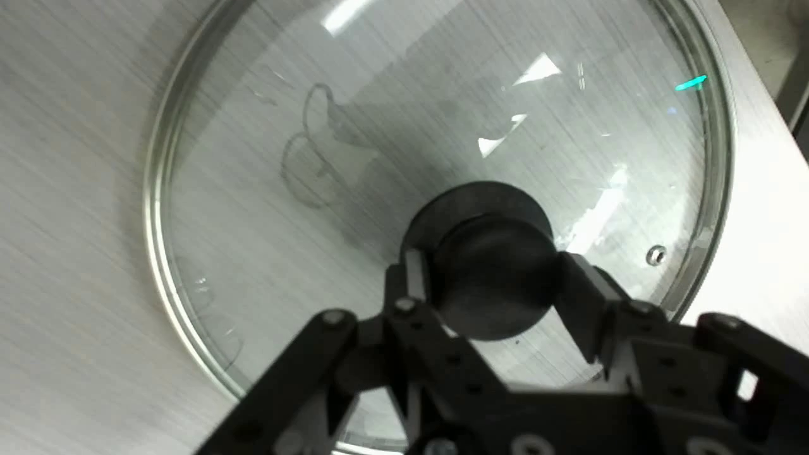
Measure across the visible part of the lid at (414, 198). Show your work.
Physical size ~ 26.2 cm
Edges: (146, 198), (725, 198)
Apparent size = 725 - 146 = 579 px
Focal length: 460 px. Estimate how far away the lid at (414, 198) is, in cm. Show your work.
Depth = focal length * physical size / apparent size = 460 * 26.2 / 579 = 20.8 cm
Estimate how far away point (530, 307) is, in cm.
16.4
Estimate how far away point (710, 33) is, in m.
0.197
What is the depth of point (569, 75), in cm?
19.9
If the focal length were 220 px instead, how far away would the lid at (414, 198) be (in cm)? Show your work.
Depth = focal length * physical size / apparent size = 220 * 26.2 / 579 = 10.0 cm
